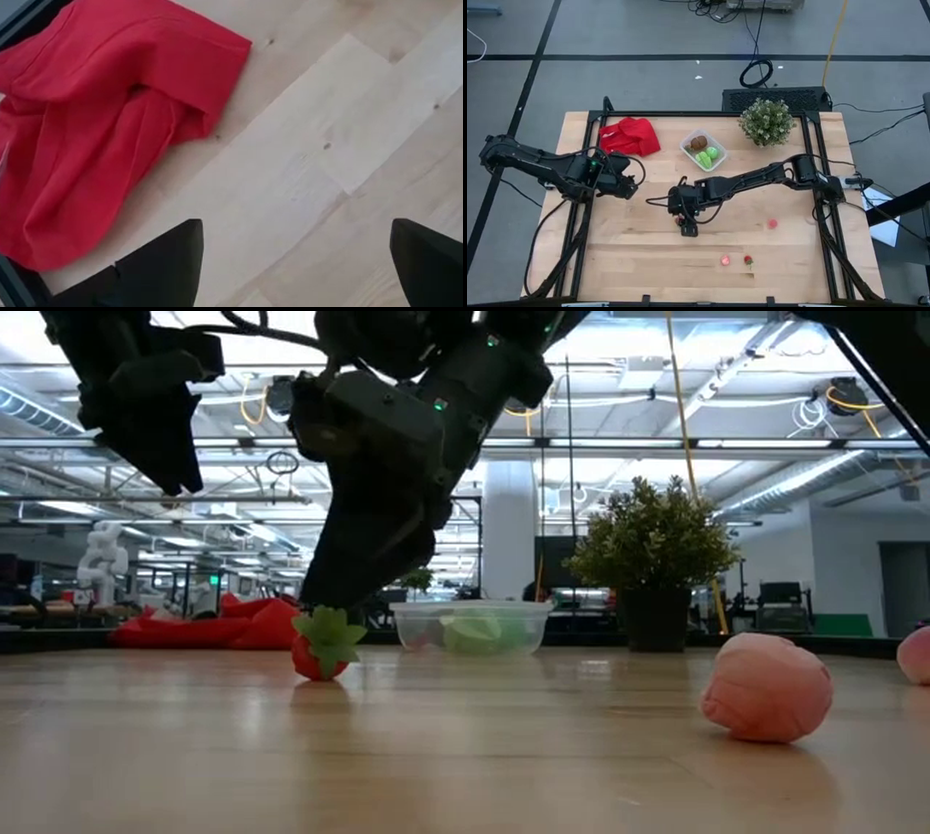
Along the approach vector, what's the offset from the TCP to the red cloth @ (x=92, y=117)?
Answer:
16.8 cm
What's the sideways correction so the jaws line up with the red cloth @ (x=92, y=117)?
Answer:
14.1 cm to the left
